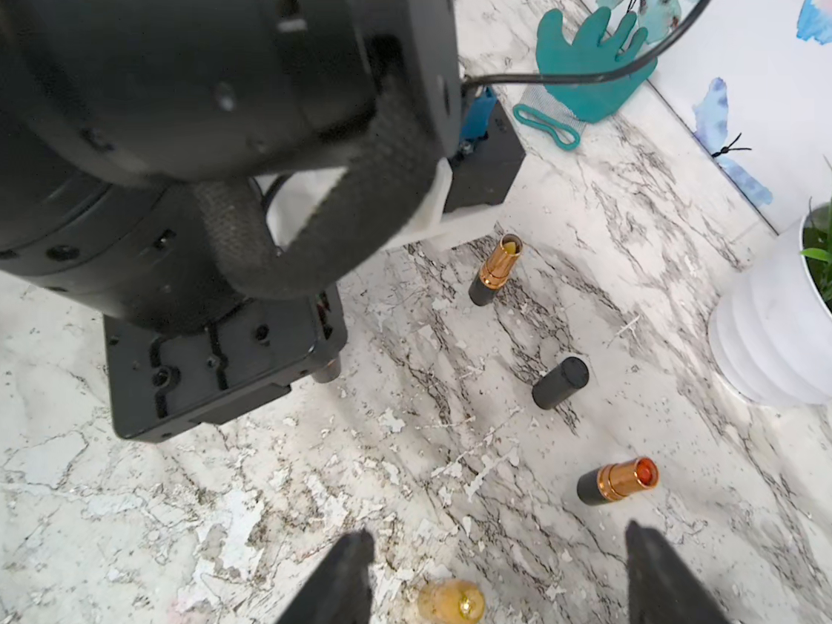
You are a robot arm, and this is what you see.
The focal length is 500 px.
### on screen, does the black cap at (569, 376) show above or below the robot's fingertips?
above

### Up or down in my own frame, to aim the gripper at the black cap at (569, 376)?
down

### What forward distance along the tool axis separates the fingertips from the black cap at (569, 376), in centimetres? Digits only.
18.8

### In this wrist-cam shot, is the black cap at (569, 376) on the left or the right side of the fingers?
right

